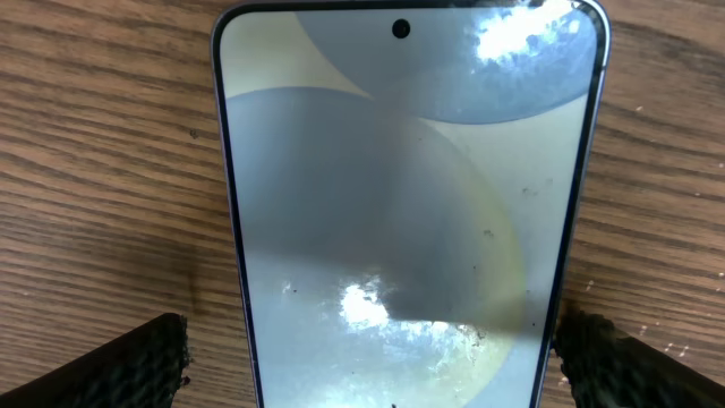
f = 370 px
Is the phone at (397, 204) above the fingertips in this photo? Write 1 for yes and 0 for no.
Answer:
1
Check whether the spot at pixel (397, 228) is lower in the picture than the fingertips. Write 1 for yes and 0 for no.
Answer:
0
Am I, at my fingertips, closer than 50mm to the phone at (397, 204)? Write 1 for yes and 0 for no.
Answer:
1
